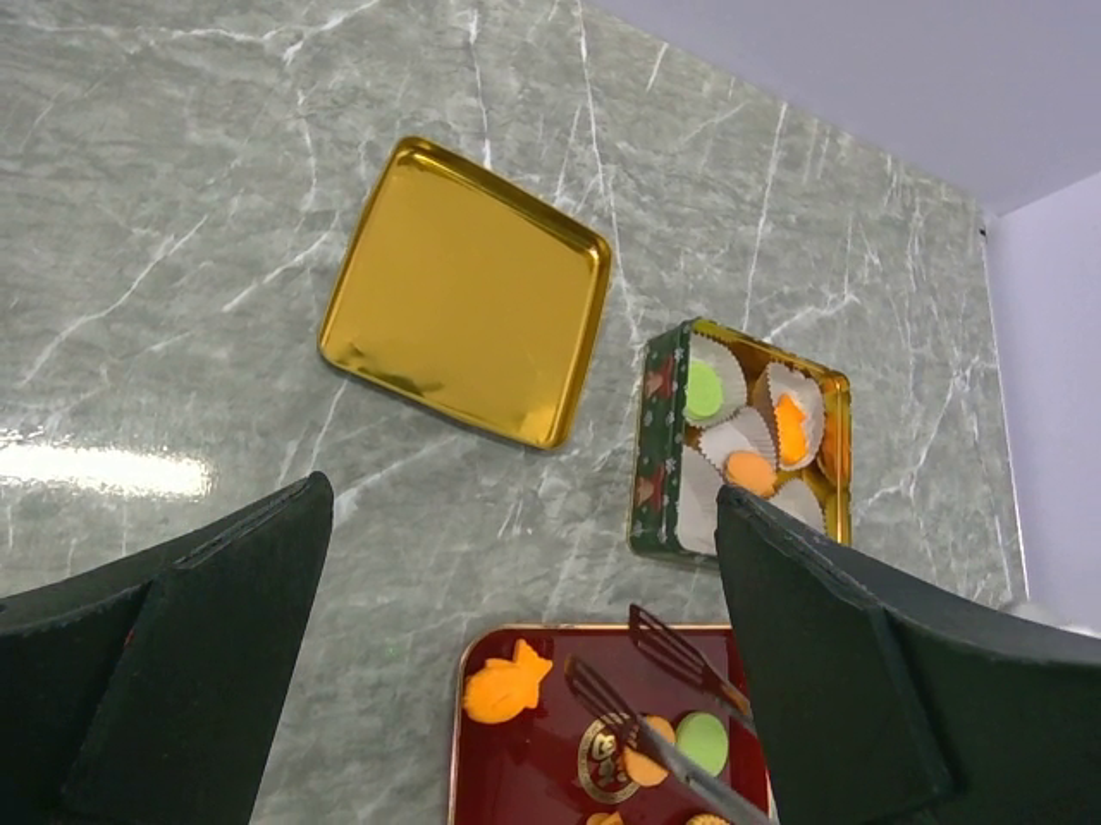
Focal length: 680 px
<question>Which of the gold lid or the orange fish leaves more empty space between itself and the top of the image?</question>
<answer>the orange fish</answer>
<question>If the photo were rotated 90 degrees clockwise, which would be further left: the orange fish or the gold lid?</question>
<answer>the orange fish</answer>
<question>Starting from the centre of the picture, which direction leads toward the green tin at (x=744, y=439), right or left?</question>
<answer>right</answer>
